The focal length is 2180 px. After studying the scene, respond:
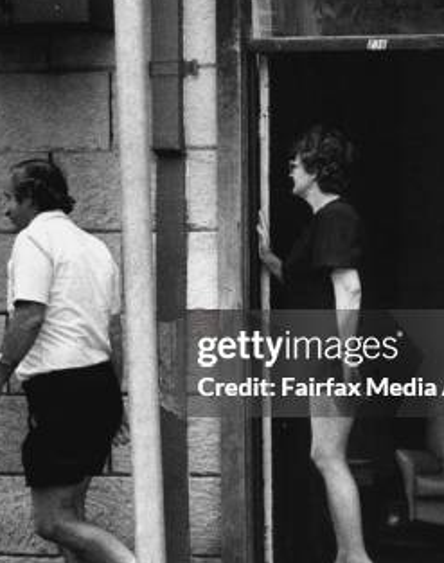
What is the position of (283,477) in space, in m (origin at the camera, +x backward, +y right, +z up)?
(-9.76, 0.27, -0.87)

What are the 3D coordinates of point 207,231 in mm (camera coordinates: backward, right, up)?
(-9313, -61, 215)

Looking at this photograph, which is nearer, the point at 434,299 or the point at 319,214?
the point at 319,214

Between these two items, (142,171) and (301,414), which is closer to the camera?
(142,171)

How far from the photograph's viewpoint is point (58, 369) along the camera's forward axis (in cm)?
813

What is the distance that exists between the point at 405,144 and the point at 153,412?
215 inches

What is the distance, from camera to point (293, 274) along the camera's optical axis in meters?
9.24

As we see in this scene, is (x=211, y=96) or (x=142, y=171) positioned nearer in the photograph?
(x=142, y=171)

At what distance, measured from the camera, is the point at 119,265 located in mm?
9377

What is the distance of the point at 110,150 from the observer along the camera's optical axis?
9.36 meters

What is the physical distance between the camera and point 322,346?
9.30 meters

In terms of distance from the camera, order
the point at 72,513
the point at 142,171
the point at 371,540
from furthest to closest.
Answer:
the point at 371,540 > the point at 72,513 > the point at 142,171

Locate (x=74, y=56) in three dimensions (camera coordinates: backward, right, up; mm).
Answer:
(-9387, -638, 972)

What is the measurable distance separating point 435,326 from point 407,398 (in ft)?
1.14

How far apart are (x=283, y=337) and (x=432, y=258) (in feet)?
6.77

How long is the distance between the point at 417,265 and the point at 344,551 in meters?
2.54

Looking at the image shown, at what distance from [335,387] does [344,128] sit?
5.66 feet

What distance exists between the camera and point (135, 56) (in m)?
5.78

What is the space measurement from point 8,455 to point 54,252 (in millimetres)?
1645

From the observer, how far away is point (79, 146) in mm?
9398

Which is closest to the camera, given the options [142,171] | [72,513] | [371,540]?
[142,171]

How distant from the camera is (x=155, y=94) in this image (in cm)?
920

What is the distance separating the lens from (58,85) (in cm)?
942
